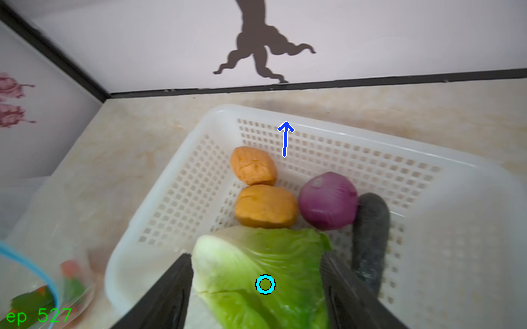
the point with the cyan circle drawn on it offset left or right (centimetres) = 1 right
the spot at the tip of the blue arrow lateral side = right
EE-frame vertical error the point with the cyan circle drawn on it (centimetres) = 8 down
